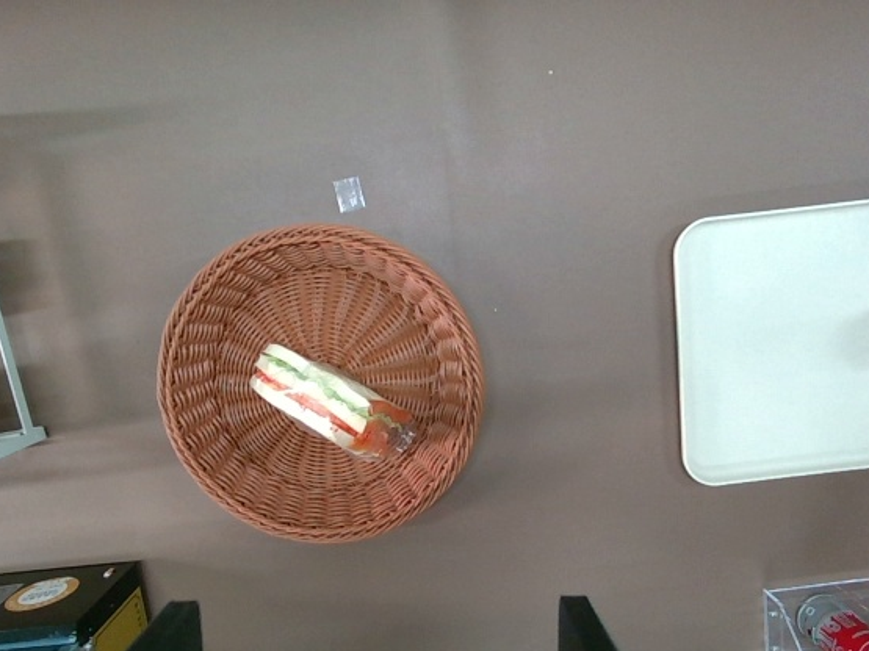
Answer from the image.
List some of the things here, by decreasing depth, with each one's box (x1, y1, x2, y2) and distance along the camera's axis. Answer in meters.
- brown wicker basket: [158, 225, 484, 541], 0.580 m
- clear plastic piece: [334, 177, 366, 213], 0.575 m
- wrapped sandwich: [251, 344, 415, 457], 0.502 m

